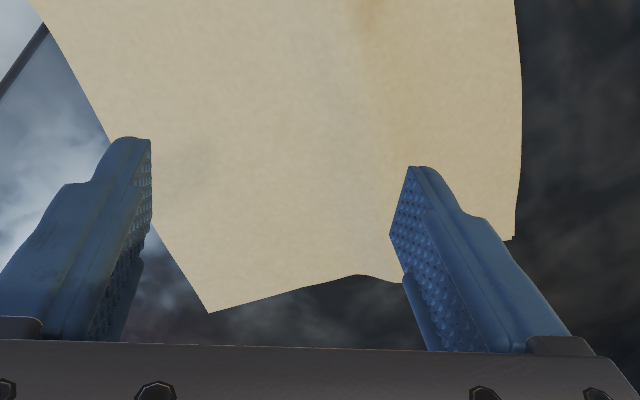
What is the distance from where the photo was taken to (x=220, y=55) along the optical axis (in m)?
0.24

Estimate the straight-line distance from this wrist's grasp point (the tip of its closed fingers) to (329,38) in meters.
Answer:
0.11

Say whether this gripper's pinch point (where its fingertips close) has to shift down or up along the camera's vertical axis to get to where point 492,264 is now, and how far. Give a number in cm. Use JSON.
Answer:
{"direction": "down", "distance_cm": 1.8}

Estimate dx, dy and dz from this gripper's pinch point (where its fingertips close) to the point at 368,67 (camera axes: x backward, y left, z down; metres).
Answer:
(-0.086, -0.037, -0.064)

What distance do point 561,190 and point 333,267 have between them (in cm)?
15.8

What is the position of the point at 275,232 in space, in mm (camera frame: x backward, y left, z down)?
(-304, 29, 21)

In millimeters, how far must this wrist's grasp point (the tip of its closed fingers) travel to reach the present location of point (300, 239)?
158

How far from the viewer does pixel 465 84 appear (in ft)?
0.86

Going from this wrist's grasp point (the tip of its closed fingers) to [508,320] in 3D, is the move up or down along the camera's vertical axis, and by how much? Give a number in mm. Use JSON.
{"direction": "down", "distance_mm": 27}

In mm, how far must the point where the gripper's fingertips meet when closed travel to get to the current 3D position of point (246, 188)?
136

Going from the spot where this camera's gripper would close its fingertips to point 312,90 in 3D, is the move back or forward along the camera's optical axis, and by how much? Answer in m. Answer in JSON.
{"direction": "forward", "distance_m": 0.101}

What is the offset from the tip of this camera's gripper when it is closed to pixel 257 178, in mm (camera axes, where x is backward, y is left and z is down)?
(-130, 24, -10)

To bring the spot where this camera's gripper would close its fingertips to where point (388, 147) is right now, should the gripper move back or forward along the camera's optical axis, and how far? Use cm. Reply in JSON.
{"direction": "forward", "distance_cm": 10.6}

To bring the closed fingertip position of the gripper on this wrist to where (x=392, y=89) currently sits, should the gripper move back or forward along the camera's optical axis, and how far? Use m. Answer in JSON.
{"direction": "forward", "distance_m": 0.094}

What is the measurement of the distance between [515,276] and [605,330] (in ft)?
1.14

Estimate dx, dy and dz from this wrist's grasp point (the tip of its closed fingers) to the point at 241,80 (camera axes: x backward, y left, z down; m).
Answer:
(-0.098, 0.029, -0.060)

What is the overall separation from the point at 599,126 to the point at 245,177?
0.21 metres

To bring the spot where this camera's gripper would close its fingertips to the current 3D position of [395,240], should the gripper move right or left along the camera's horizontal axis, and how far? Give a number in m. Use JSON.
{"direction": "right", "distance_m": 0.038}

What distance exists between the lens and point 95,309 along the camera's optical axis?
84 millimetres

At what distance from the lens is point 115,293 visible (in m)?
0.11
